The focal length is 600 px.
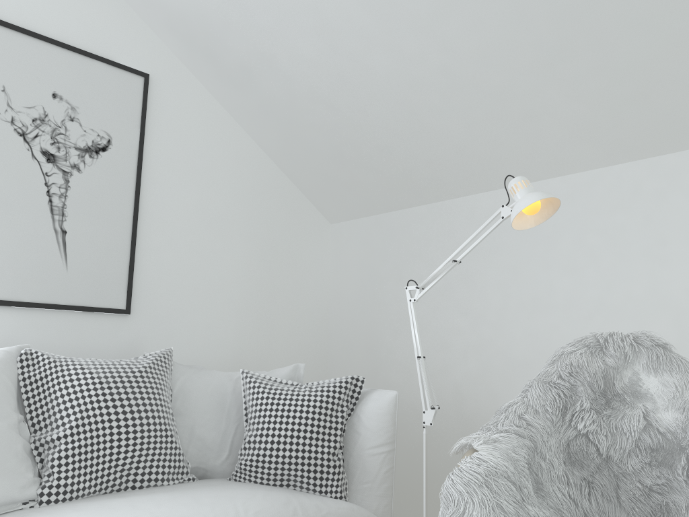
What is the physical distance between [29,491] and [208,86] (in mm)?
1927

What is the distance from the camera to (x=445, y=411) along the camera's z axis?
2.68 meters

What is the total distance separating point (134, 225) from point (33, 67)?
2.35 feet

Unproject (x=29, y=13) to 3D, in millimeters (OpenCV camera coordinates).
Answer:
(-1236, -964, 2344)

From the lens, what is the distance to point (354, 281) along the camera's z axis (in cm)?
320

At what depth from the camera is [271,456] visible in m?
1.98

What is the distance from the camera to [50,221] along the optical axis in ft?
7.58

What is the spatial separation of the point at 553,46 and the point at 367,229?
56.4 inches

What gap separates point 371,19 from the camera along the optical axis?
2199mm

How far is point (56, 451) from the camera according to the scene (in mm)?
1707

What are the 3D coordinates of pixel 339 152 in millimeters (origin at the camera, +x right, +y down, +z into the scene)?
(-24, -509, 2867)

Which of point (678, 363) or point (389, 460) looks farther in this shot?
point (389, 460)

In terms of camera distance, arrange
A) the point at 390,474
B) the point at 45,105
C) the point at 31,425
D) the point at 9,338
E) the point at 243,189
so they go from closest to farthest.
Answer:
the point at 31,425, the point at 390,474, the point at 9,338, the point at 45,105, the point at 243,189

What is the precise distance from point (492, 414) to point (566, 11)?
1.57m

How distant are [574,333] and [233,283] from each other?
5.09 feet

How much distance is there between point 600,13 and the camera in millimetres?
1849

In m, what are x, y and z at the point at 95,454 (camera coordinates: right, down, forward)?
(-0.73, 0.57, 1.75)

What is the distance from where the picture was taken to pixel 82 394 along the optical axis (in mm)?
1840

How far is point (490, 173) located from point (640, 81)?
2.38 feet

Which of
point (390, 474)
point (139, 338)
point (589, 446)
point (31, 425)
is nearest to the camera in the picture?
point (589, 446)

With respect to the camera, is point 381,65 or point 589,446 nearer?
point 589,446

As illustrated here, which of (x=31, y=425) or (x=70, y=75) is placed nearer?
(x=31, y=425)

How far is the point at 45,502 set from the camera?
1634 mm
